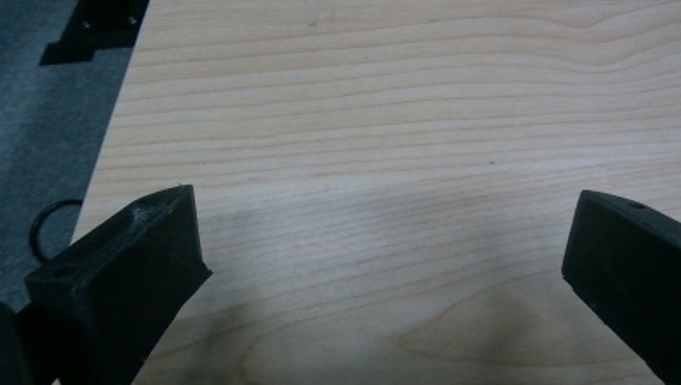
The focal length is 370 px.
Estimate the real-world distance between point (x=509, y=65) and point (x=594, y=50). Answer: 3.9 centimetres.
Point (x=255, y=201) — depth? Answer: 12.4 centimetres.
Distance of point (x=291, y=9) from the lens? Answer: 17.7 centimetres.
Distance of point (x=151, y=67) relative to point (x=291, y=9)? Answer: 6.9 centimetres.
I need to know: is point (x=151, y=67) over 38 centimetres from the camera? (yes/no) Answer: No.
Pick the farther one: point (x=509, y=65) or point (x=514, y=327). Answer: Point (x=509, y=65).
